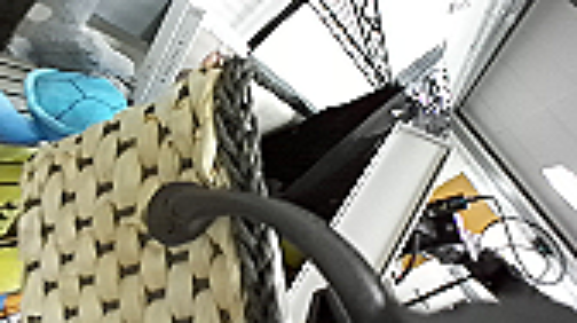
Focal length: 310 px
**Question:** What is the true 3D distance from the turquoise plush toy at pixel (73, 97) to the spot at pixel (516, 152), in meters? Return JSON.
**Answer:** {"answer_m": 3.741}

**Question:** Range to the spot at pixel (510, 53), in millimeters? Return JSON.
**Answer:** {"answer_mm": 2261}

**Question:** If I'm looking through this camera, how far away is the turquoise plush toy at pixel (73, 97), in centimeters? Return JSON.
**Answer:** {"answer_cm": 40.6}

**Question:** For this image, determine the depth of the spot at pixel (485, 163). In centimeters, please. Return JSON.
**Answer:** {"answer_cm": 365.3}

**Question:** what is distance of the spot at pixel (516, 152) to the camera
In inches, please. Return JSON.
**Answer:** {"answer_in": 121.2}

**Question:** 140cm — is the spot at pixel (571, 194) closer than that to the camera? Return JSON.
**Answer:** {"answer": false}

